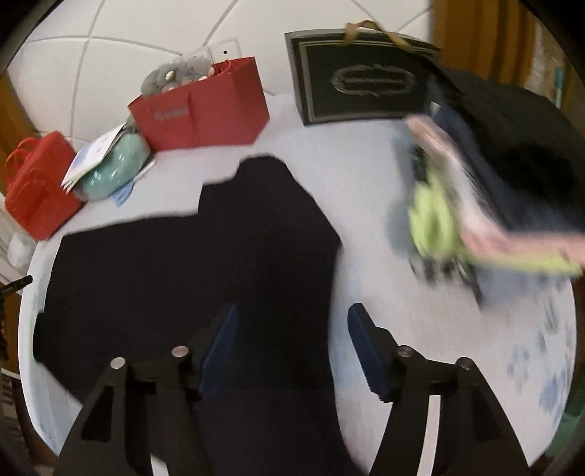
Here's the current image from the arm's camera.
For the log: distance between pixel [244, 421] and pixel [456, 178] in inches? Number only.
11.9
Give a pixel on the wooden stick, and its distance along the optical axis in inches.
not in view
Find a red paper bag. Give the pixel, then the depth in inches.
[204, 109], 12.3 inches
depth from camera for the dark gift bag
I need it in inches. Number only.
12.0
